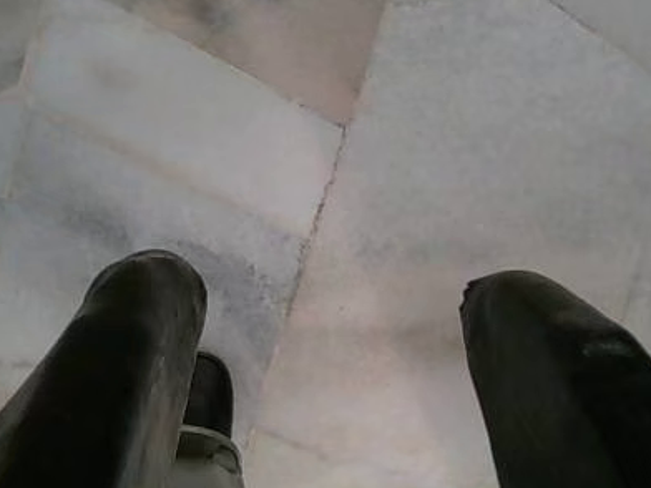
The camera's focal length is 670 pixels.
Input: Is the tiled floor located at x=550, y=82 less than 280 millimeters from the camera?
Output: no
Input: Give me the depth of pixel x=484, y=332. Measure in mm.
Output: 94
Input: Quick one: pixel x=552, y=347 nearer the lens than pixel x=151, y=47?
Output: yes
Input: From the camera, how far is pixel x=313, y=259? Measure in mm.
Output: 660
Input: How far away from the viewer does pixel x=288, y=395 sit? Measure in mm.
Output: 655
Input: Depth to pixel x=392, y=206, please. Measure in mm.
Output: 671
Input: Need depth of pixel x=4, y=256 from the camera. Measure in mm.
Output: 619
